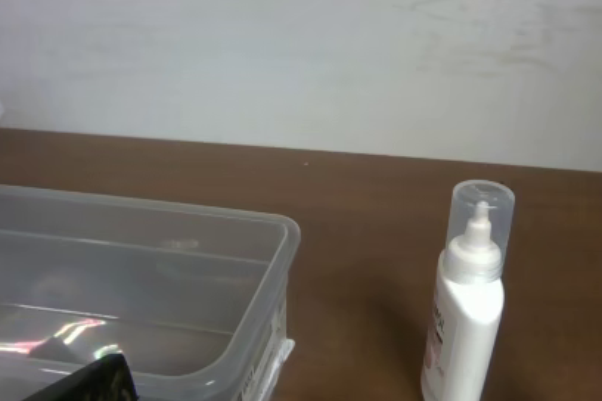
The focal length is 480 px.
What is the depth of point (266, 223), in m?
0.284
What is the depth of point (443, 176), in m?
0.586
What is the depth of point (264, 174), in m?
0.568
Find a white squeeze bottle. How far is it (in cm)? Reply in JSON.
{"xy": [468, 292], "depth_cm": 23.6}
